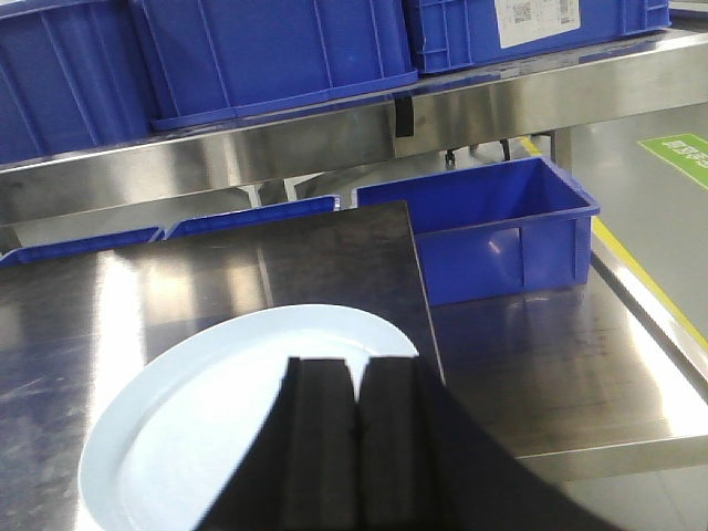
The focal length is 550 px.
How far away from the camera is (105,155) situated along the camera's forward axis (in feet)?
1.931

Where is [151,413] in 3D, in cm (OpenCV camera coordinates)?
(-12.4, 10.1, 33.5)

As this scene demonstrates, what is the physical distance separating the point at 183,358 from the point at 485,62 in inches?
22.54

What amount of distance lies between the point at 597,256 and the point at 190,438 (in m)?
1.092

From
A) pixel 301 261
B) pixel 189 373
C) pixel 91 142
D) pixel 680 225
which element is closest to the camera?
pixel 189 373

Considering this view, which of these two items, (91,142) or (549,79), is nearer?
(549,79)

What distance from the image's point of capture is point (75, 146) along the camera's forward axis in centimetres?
66.6

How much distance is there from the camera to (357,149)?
57.5 cm

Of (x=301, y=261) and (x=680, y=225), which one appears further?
(x=680, y=225)

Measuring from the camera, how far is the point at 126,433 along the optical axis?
31.9 cm

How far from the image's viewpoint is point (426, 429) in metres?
0.090

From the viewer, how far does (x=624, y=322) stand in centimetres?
101.9

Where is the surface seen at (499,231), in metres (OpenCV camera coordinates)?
(0.291, -0.031, 1.105)

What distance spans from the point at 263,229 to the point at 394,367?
49.6 cm

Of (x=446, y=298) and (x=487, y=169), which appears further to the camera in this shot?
(x=487, y=169)

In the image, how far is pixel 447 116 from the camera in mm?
558

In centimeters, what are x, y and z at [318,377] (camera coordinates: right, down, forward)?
(-0.7, 2.5, 10.3)

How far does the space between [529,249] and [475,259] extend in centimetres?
11.0

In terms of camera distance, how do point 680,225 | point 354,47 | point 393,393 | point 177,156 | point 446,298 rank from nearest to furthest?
point 393,393 → point 177,156 → point 354,47 → point 446,298 → point 680,225

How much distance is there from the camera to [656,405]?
821mm

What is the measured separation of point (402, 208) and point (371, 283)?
152mm

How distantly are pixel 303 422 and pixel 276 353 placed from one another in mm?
283

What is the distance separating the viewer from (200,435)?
31.4 centimetres
